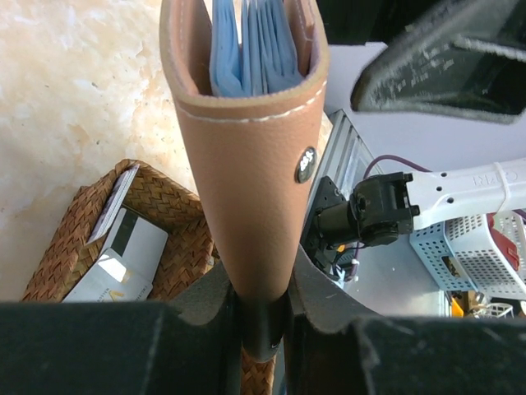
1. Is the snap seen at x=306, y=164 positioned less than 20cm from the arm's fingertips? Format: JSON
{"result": true}
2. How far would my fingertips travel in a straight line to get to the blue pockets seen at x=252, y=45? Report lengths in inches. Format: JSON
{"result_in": 3.8}
